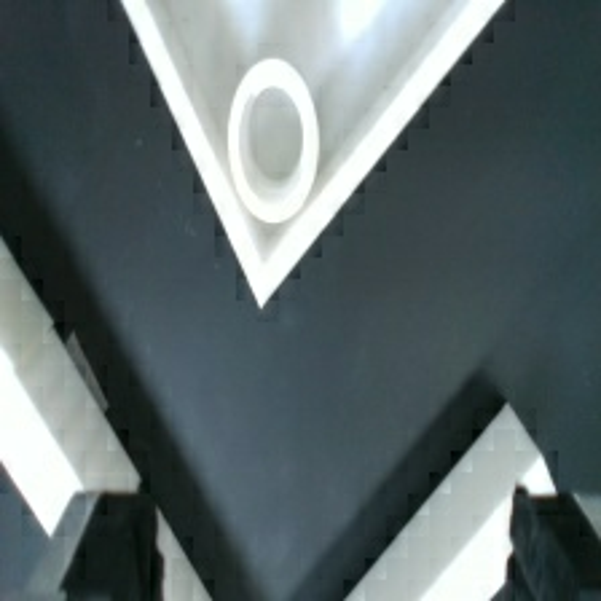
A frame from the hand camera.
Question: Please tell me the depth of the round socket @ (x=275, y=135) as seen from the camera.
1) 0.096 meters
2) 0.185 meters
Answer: 2) 0.185 meters

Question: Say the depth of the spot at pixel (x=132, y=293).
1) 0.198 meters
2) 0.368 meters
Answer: 1) 0.198 meters

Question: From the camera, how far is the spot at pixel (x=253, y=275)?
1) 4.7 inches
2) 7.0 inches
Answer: 2) 7.0 inches

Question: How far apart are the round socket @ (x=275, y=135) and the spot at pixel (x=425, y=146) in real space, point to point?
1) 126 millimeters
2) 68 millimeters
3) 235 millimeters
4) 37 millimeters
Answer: 2) 68 millimeters

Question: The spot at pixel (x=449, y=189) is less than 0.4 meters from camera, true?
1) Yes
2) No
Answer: 1) Yes

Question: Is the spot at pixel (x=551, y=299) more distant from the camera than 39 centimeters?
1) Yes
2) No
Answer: 2) No

